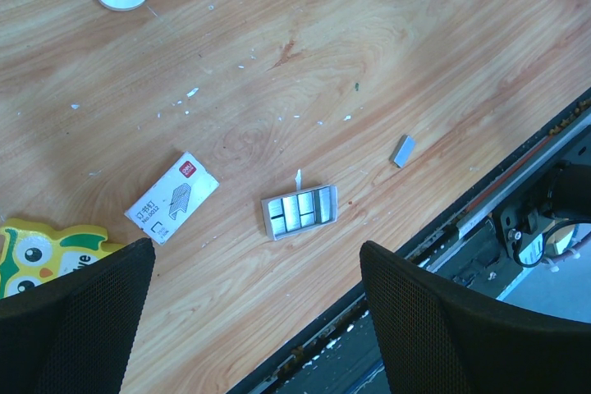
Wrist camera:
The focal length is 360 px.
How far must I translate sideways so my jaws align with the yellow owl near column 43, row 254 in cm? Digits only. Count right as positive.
-11.8

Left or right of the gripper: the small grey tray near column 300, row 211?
right

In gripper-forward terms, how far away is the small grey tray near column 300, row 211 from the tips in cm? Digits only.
8.7

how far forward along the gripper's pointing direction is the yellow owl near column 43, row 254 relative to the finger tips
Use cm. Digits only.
1.9

